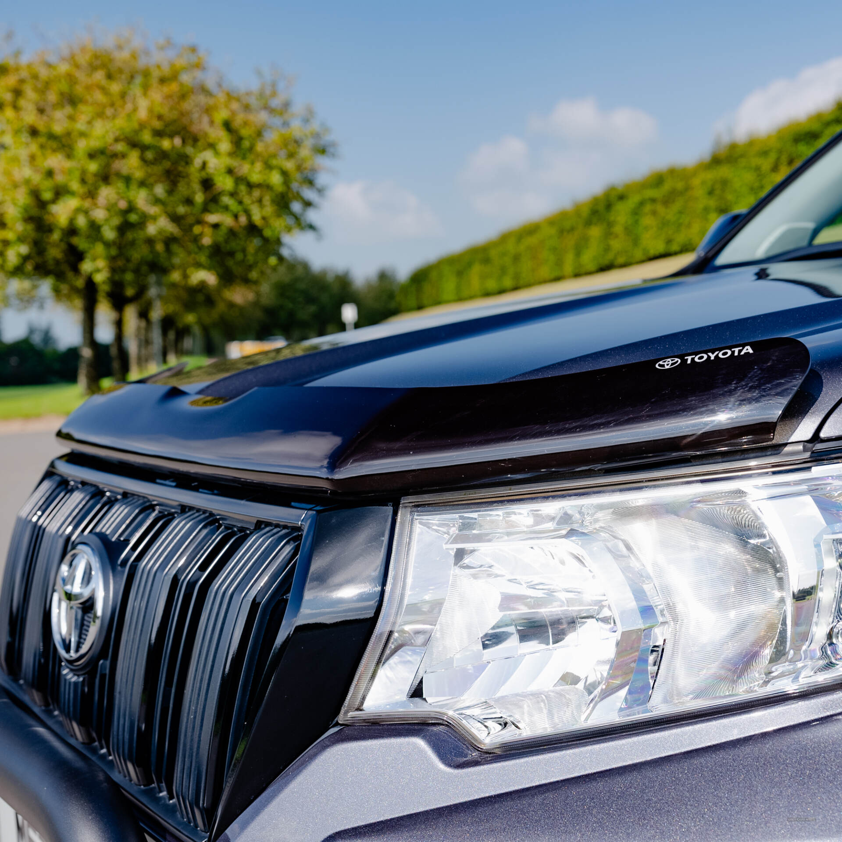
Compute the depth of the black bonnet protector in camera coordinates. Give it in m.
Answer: approximately 1.55 m
